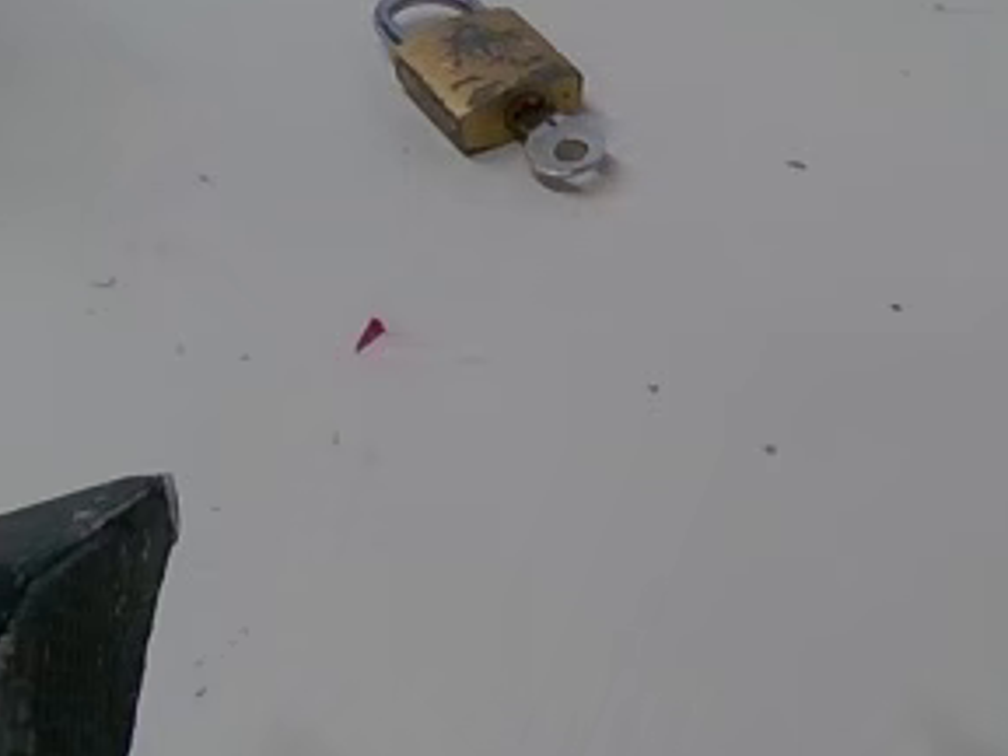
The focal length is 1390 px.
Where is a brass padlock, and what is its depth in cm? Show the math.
Pixel: (481, 71)
Opposite edges: (443, 132), (540, 35)
Apparent size = sqrt((540 - 443)^2 + (132 - 35)^2) = 137 px
Physical size ≈ 2.2 cm
Distance = focal length * physical size / apparent size = 1390 * 2.2 / 137 = 22.3 cm
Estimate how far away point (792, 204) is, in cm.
20.8
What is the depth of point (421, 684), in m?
0.152
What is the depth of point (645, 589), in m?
0.161
